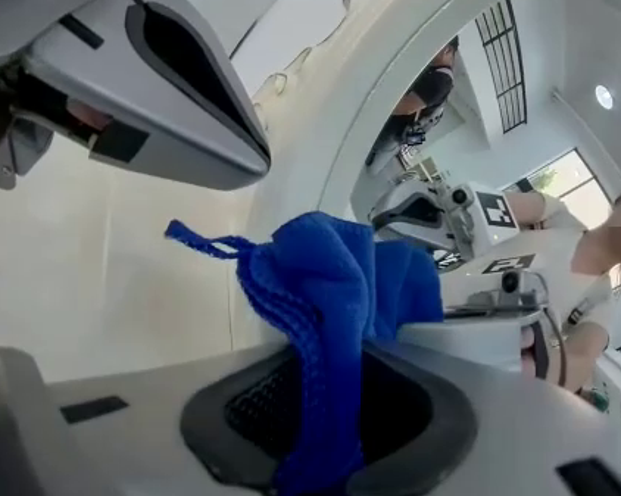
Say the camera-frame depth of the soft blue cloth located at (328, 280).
From where the picture was taken, the soft blue cloth located at (328, 280) is about 9.1 centimetres away.
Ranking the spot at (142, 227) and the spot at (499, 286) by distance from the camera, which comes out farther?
Between the spot at (142, 227) and the spot at (499, 286), the one lying at greater depth is the spot at (142, 227).
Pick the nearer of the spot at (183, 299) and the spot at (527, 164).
Of the spot at (183, 299) and the spot at (527, 164), the camera is closer to the spot at (183, 299).
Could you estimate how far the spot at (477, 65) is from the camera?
The range from the camera to the spot at (477, 65) is 255.7 centimetres.
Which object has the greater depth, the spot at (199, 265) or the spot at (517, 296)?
Of the spot at (199, 265) and the spot at (517, 296), the camera is farther from the spot at (199, 265).
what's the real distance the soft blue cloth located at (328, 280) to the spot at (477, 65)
Between the soft blue cloth located at (328, 280) and the spot at (477, 65), the distance is 507.4 centimetres.
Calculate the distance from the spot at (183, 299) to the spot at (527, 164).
The segment joining the spot at (183, 299) and the spot at (527, 164) has a length of 694.3 centimetres.
